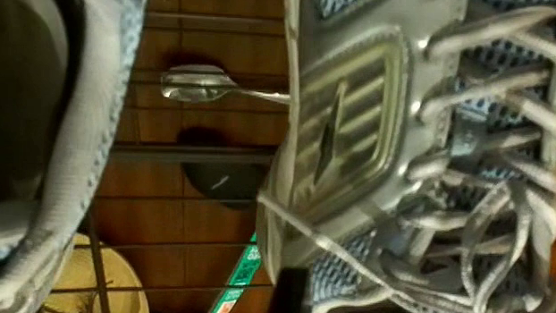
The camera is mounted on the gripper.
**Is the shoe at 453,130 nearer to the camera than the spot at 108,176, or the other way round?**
shoe at 453,130

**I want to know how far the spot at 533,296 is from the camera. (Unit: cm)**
18.1

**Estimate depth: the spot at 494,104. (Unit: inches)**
7.4

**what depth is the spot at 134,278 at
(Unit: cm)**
74.0

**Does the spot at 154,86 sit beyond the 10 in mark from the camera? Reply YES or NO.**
YES

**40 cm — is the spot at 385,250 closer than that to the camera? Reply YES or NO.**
YES

